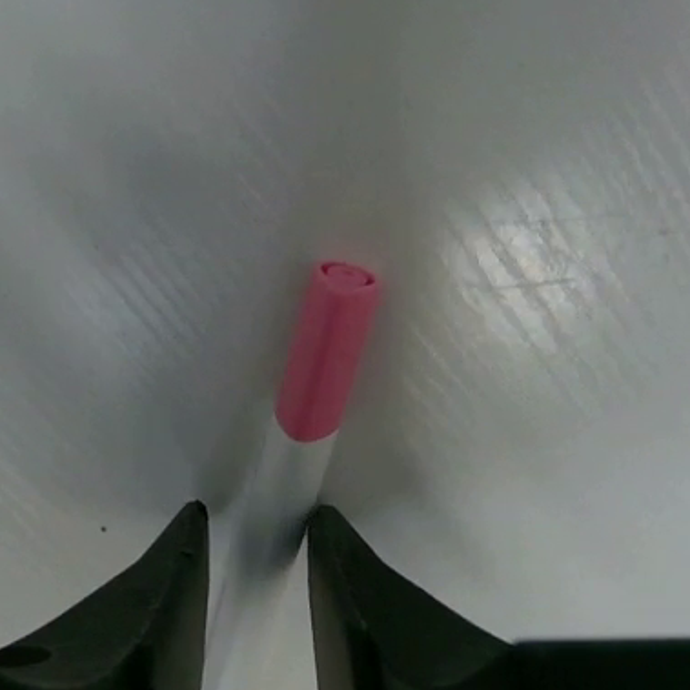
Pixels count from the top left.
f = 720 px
Measure longest side of the pink cap at (341,303). Answer: About 3.4 centimeters
For a two-finger grasp, how wide is the pink cap at (341,303)? Answer: About 1.1 centimeters
